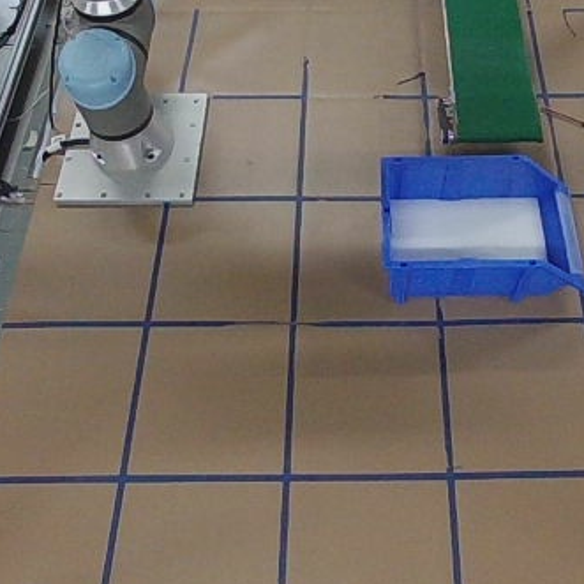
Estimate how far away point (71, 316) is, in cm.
106.9
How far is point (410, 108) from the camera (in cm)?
128.1
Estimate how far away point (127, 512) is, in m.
0.926
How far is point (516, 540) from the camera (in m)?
0.901
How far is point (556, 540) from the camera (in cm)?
90.1
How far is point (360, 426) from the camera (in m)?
0.982
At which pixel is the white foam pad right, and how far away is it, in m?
(477, 226), 1.113 m
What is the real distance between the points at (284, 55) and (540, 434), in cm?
87.9
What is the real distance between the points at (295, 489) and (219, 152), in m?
0.623
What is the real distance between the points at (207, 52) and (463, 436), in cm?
91.3
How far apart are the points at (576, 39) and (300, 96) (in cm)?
59.2
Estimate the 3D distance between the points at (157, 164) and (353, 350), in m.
0.503
